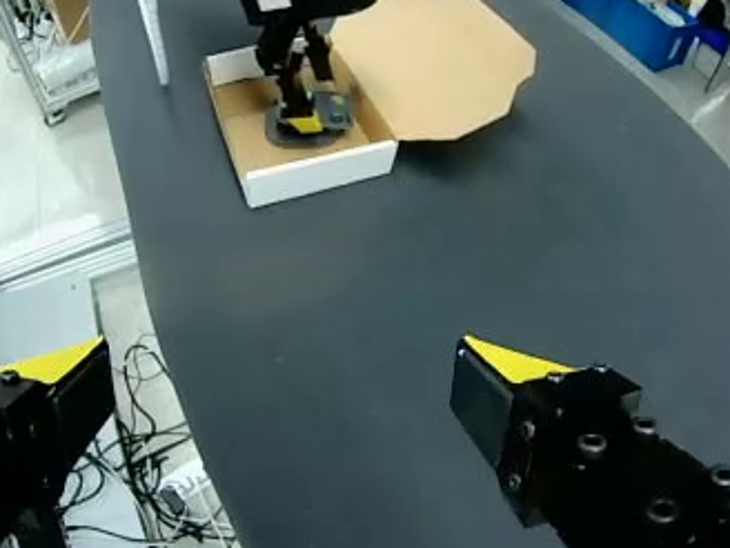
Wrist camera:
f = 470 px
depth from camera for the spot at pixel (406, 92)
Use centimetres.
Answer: Its depth is about 44.2 centimetres.
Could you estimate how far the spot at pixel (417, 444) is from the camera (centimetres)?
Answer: Maybe 32.2 centimetres.
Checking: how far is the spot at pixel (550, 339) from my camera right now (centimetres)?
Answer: Close to 36.9 centimetres.
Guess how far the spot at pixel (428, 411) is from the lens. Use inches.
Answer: It's 13.2 inches away.
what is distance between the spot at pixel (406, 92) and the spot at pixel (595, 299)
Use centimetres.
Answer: It's about 27.1 centimetres.
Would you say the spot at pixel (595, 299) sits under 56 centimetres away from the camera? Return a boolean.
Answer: True
